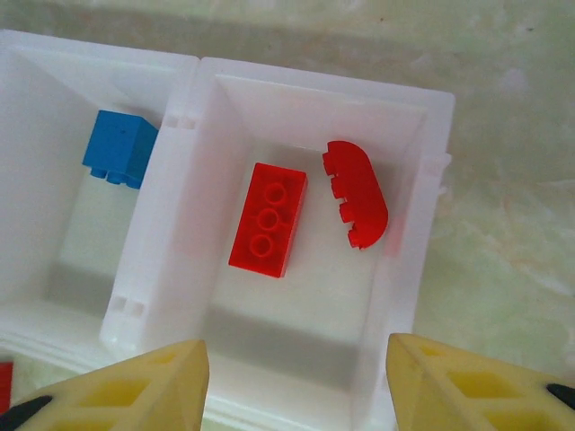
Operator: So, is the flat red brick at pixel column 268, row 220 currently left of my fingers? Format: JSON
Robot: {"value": true}
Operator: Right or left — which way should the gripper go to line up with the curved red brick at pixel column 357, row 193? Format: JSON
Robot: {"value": "right"}
